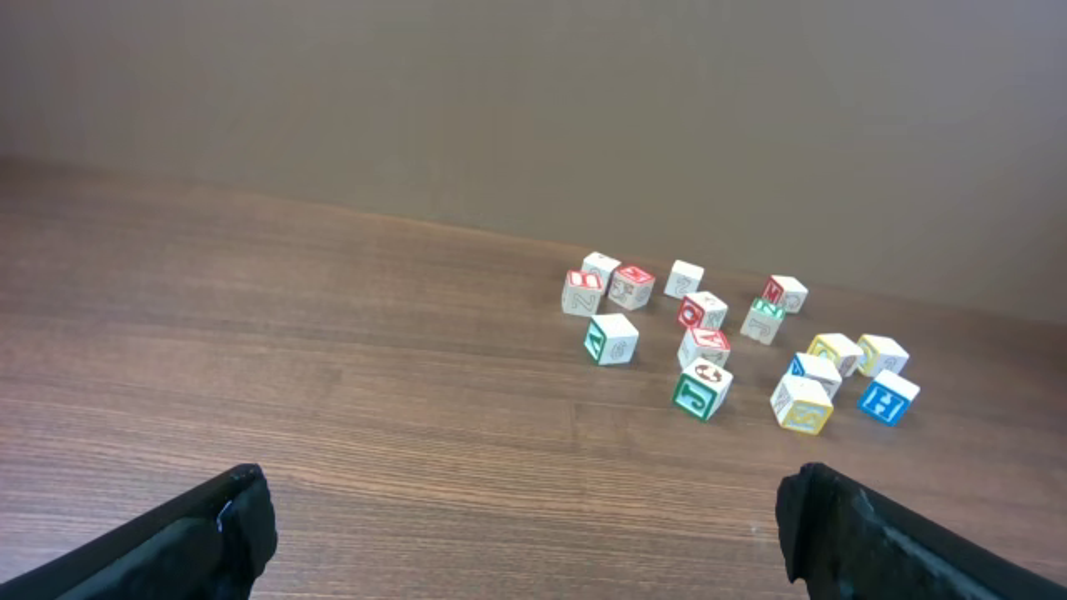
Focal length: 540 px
1. Measuring how far the red-lettered cube at column 631, row 282 is from the yellow-sided cube at column 831, row 347, with the tape's end hooked on the red-lettered cube at column 631, row 282, which way does the tape run across the photo: right or left?
[1] left [2] right
[2]
2. If this photo were flipped left-to-right, would the yellow-sided cube at column 831, row 347 appear to the right or left of the red-lettered cube at column 631, row 282?
[1] right [2] left
[2]
